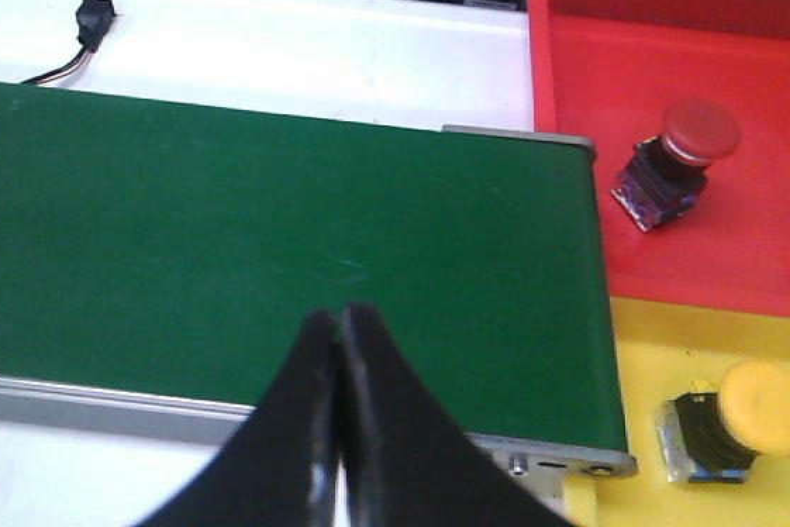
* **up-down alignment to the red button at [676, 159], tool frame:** down: 4.5 centimeters
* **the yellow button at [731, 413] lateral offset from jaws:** right: 15.3 centimeters
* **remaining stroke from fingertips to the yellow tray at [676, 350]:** 19.8 centimeters
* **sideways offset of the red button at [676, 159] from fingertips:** right: 17.1 centimeters
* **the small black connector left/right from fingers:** left: 15.9 centimeters
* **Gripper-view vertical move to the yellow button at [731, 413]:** down
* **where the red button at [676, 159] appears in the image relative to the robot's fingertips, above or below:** above
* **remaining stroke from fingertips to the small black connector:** 36.9 centimeters
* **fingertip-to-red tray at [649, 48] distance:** 43.4 centimeters
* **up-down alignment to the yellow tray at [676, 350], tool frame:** down: 13.7 centimeters
